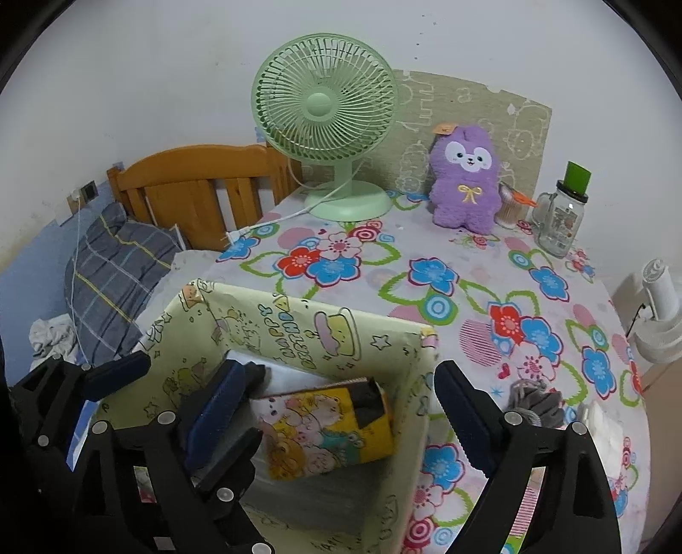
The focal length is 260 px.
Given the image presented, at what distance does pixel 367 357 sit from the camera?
0.185m

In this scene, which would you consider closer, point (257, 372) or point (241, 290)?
point (241, 290)

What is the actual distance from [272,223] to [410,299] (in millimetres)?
289

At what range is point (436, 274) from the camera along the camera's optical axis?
344mm

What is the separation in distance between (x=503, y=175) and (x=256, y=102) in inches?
19.96

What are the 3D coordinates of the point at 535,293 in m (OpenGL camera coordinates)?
(0.294, -0.002, -0.312)

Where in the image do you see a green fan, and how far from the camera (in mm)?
[324, 107], 285 mm

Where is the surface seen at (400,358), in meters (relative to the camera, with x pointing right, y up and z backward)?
(0.043, -0.046, -0.176)

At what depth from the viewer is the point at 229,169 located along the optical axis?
1.996 ft

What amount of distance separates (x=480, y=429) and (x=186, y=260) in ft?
2.200

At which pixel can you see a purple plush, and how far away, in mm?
(466,179), 389 mm

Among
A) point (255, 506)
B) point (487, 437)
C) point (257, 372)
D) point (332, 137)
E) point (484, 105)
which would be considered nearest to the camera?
point (487, 437)

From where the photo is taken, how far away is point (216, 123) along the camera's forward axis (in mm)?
550

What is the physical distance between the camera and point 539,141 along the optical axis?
1.191ft

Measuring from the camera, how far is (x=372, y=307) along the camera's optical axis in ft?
1.001

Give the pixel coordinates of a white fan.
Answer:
(660, 307)

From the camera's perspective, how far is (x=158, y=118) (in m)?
0.560

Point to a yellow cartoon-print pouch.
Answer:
(328, 431)

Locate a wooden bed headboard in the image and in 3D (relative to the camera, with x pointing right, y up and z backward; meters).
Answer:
(196, 187), at (-0.442, 0.326, -0.682)

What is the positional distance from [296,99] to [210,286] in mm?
281

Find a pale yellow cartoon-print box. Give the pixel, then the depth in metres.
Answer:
(298, 327), 0.189 metres

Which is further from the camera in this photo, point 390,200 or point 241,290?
point 390,200

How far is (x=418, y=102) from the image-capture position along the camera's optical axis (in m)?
0.416
